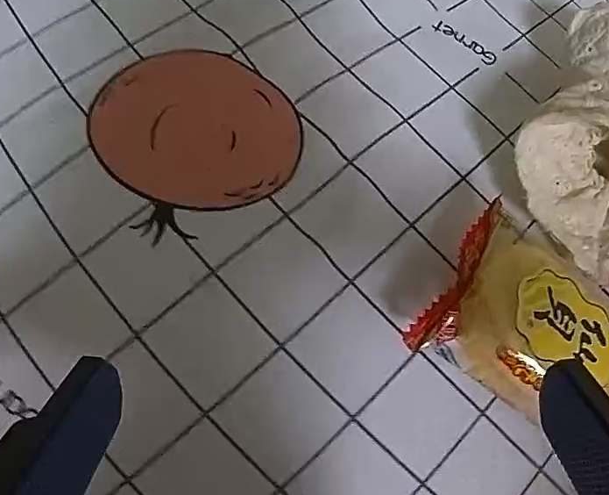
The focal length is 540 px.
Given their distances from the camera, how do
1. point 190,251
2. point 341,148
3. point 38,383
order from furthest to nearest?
1. point 341,148
2. point 190,251
3. point 38,383

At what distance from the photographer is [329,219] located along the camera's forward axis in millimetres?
170

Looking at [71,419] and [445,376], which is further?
[445,376]

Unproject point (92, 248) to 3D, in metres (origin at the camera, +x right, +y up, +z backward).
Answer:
(-0.063, -0.001, -0.153)

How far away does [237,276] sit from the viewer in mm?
158

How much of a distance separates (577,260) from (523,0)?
14.4 cm

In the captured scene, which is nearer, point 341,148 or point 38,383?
point 38,383

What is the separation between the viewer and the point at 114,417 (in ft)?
0.346

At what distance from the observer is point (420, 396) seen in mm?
155

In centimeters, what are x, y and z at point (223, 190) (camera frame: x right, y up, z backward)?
(-2.6, 1.8, -16.7)

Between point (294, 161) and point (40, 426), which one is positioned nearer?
point (40, 426)

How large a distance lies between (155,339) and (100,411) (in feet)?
0.161

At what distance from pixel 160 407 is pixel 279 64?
12.4cm

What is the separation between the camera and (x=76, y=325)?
144 millimetres

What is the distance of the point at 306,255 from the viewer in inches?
6.47

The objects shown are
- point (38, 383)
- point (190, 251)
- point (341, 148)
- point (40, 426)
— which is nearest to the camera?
point (40, 426)

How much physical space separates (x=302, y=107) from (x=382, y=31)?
0.178 ft

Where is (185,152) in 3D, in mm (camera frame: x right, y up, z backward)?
(-39, 30, -169)

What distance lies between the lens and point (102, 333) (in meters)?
0.145

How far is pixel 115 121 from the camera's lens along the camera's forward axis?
0.551 feet

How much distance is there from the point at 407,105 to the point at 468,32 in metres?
0.058

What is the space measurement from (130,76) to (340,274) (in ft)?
0.326

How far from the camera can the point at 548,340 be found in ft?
0.457
